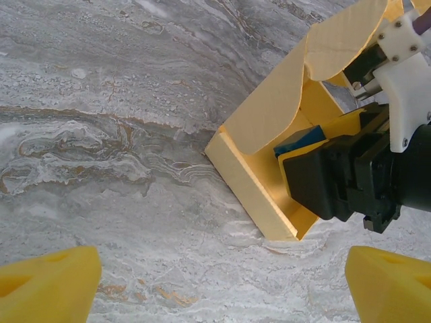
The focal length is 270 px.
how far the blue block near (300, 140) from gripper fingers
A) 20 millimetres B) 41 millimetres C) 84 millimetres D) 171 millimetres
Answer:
D
